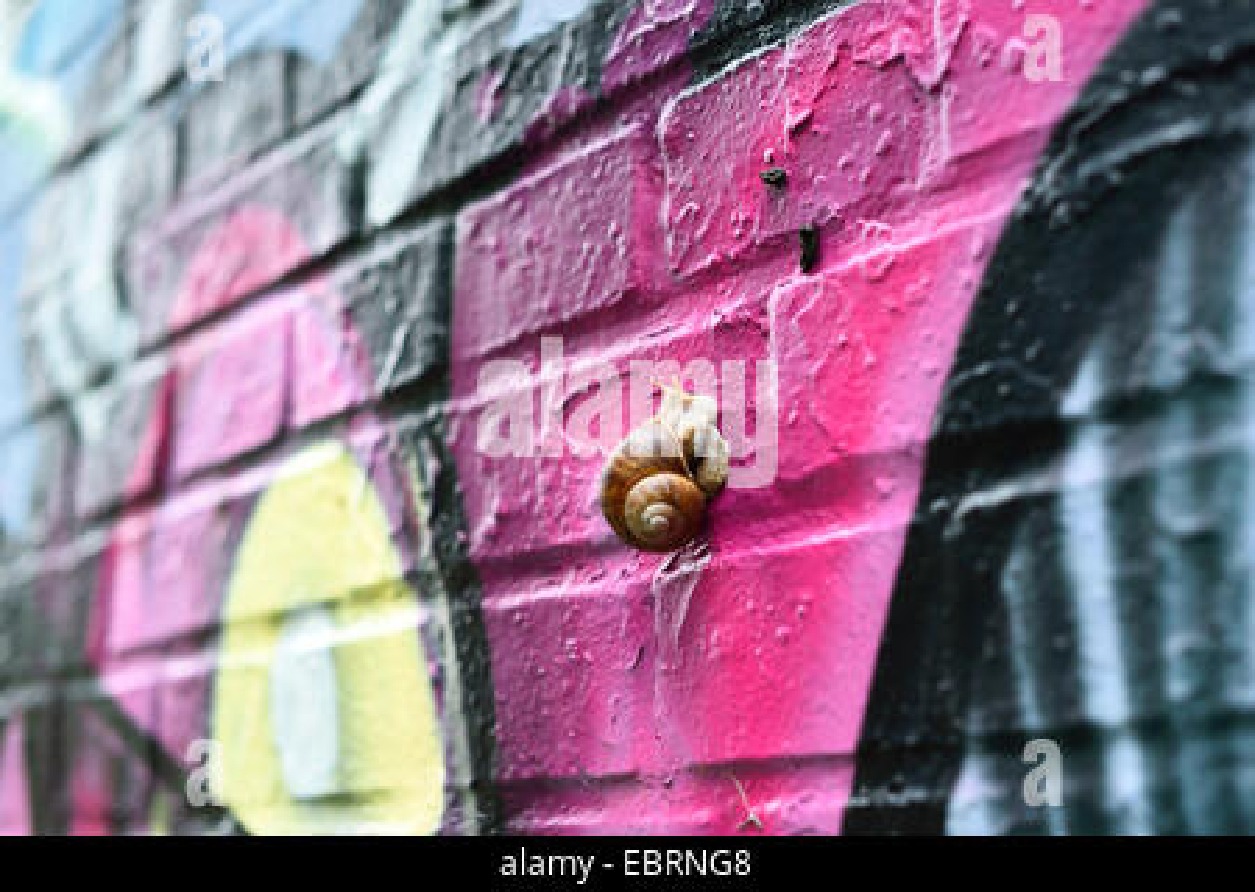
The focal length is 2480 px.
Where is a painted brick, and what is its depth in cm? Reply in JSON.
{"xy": [559, 246], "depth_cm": 79.2}
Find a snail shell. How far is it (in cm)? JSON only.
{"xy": [665, 480], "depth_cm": 72.0}
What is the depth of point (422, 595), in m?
0.836
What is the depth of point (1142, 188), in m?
0.629
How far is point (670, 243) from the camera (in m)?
0.753
